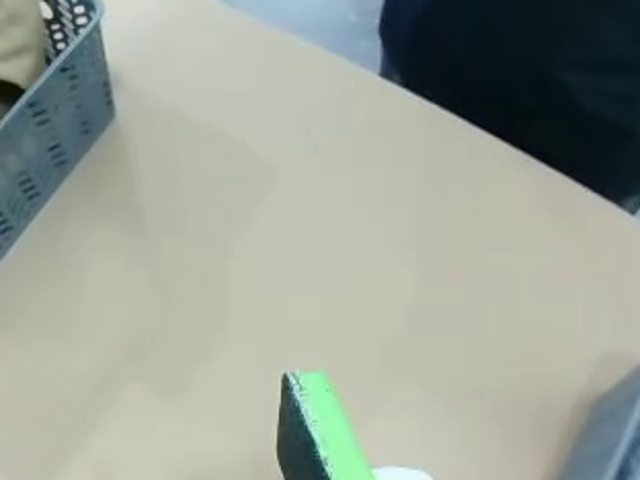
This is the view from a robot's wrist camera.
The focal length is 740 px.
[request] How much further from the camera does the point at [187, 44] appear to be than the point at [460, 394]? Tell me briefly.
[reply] That's about 9.9 centimeters.
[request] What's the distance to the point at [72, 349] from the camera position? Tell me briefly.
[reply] Roughly 48.4 centimeters.
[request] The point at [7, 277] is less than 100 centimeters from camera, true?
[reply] Yes
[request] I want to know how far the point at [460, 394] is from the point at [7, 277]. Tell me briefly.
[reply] About 32.9 centimeters apart.
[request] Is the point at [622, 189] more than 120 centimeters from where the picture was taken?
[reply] No
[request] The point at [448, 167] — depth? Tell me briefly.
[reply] The point at [448, 167] sits about 54.6 centimeters away.
